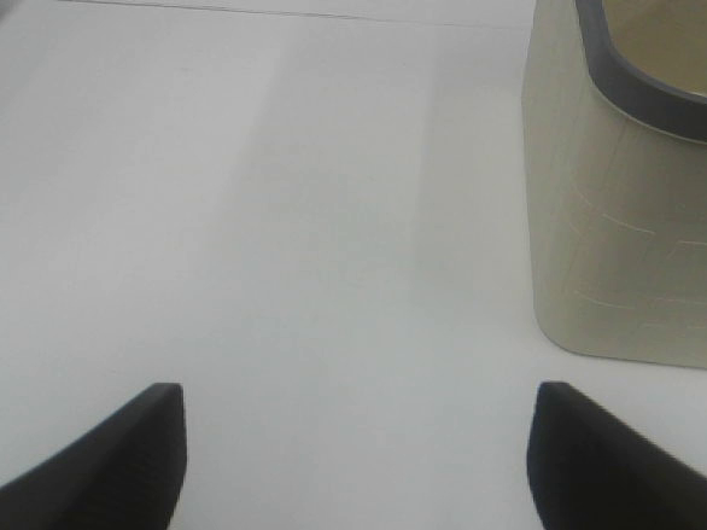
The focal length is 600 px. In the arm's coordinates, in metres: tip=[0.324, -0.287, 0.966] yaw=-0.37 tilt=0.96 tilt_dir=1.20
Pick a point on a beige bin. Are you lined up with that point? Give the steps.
Beige bin: at (629, 242)
Spot straight below the gripper: below the picture
Gap right in the picture ~ 0.140 m
Gap up in the picture ~ 0.138 m
Picture right, in the arm's axes = (cos(yaw), sin(yaw)) = (cos(-0.37), sin(-0.37)) = (0.932, -0.362)
Picture up, in the arm's axes = (-sin(yaw), cos(yaw)) = (0.362, 0.932)
Move = gap right * picture right + gap up * picture up = 0.140 * (0.932, -0.362) + 0.138 * (0.362, 0.932) = (0.180, 0.078) m
Target = tip + move = (0.324, -0.287) + (0.180, 0.078) = (0.504, -0.209) m
Length of the move = sqrt(0.180**2 + 0.078**2) = 0.196 m
Lined up (within 0.02 m)? 0.196 >= 0.02, so no
